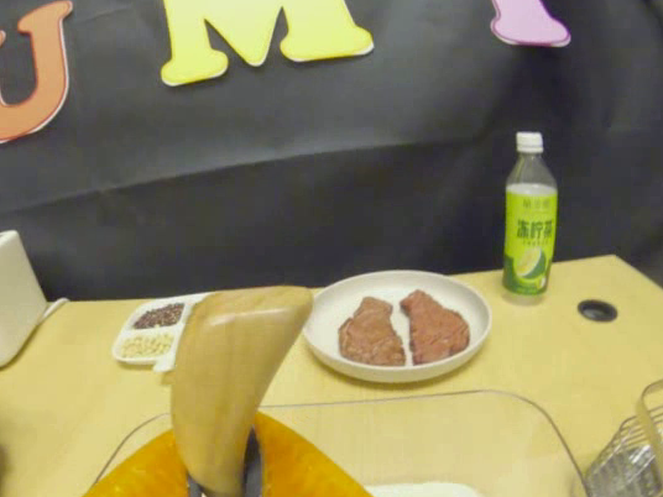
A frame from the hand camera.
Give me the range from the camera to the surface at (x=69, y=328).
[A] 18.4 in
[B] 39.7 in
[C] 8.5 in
[A] 18.4 in
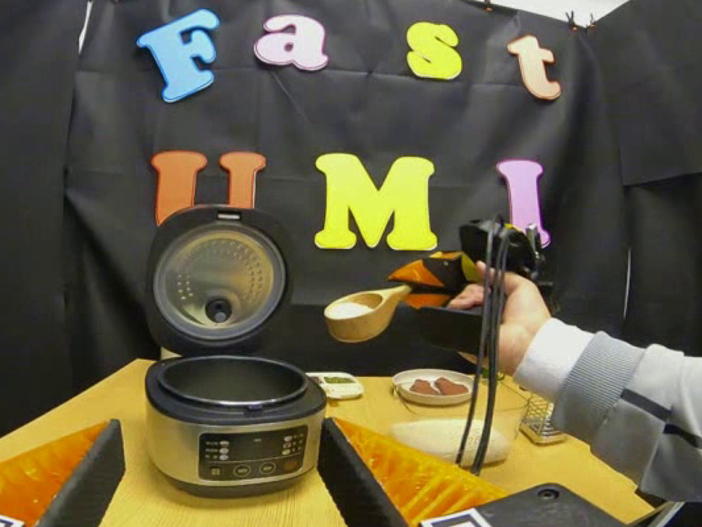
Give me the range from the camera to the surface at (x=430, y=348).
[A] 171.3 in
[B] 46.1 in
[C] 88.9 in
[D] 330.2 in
[B] 46.1 in
